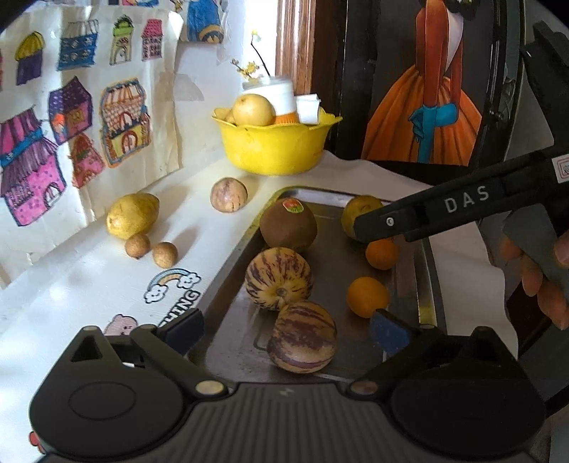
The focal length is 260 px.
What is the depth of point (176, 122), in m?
0.355
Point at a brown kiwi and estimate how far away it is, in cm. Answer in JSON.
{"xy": [288, 224], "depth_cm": 25.1}
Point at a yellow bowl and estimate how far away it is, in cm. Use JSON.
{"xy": [274, 146], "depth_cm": 35.9}
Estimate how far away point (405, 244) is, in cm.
29.5
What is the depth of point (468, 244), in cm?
31.0
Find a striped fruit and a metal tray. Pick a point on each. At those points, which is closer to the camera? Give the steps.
Striped fruit: at (228, 195), depth ≈ 31.8 cm
Metal tray: at (423, 281), depth ≈ 23.9 cm
Comparison: 23.9 < 31.8
Closer: metal tray
